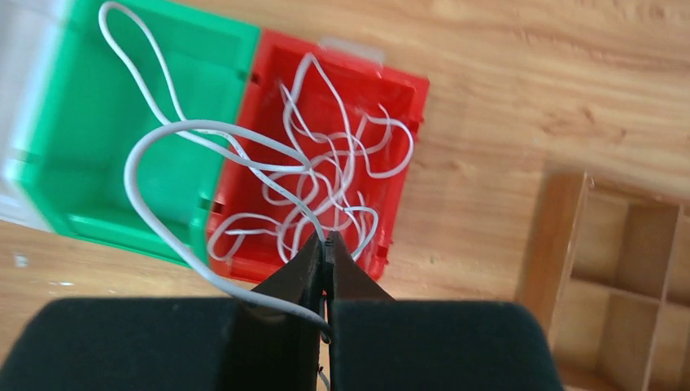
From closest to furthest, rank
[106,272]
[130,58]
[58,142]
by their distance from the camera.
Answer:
[58,142], [130,58], [106,272]

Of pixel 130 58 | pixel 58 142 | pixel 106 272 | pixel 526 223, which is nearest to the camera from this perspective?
pixel 58 142

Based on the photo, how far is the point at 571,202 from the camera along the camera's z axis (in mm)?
286

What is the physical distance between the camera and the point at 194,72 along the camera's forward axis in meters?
0.30

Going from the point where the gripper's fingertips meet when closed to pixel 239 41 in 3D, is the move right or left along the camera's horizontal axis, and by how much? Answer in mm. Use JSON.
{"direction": "left", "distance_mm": 64}

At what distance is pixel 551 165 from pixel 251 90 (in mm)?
277

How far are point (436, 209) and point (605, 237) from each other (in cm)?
16.5

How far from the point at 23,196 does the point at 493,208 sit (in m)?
0.36

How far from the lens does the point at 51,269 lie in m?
0.29

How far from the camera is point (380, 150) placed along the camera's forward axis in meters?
0.29

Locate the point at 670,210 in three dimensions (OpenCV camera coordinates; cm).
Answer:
(27.6, 1.4, 29.1)

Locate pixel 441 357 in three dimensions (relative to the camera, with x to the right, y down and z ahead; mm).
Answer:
(9, 14, 30)

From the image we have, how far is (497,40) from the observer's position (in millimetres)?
325

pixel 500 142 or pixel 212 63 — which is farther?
pixel 500 142

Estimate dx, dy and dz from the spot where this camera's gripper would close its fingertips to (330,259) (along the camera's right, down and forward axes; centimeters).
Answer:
(0.2, 0.1, -4.1)

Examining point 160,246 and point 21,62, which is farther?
point 21,62

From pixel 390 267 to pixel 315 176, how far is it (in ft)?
0.35

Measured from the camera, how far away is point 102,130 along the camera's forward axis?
27.2 centimetres

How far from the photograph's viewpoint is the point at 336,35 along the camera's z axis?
0.31m

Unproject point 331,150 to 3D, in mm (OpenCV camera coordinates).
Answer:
(-9, -38, 307)

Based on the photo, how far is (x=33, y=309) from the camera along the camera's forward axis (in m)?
0.29

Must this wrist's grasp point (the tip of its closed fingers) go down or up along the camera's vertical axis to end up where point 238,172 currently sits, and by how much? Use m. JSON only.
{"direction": "up", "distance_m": 0.034}

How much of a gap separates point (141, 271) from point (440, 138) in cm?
28.9

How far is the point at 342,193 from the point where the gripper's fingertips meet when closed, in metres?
0.13

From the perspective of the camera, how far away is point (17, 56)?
0.29m

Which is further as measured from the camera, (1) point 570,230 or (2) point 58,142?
(1) point 570,230

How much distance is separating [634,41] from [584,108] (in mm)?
82
